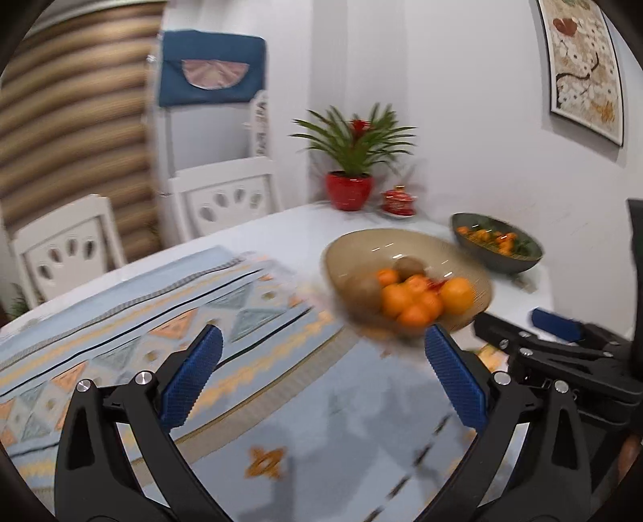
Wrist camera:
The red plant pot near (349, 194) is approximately 134 mm in width.
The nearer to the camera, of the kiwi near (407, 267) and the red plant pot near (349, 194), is the kiwi.
